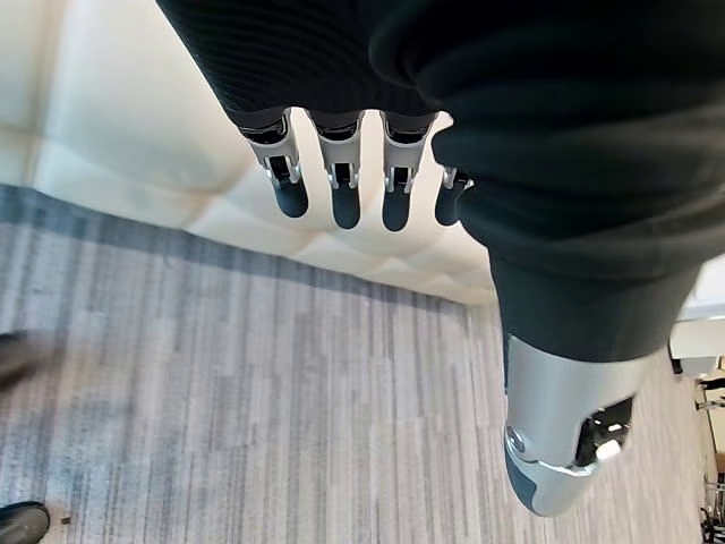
farthest of the point at (508, 347) and the point at (130, 274): the point at (130, 274)
depth to the point at (419, 515): 0.925 m
depth to the point at (461, 348): 1.197 m
d_depth(the point at (375, 334), the point at (298, 304)): 0.149 m
